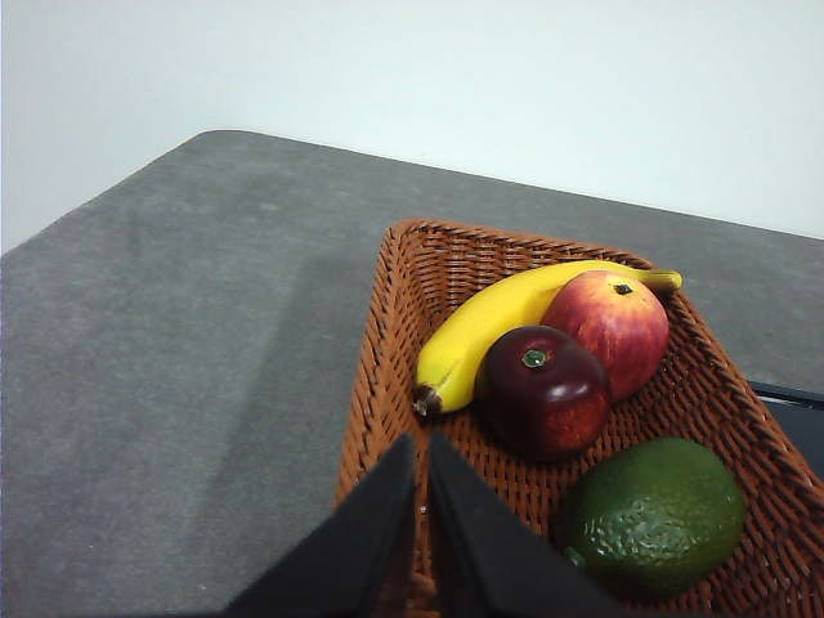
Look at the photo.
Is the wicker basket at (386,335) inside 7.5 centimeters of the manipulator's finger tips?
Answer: No
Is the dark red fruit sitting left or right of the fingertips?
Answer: right
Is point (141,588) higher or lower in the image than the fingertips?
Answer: Lower
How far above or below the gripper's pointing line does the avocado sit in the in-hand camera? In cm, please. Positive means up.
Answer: -8
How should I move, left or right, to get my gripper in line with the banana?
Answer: right
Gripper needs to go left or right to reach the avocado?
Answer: right
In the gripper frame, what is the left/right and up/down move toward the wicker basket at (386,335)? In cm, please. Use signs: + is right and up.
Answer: (-2, -4)
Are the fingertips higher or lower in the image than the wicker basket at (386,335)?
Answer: Lower
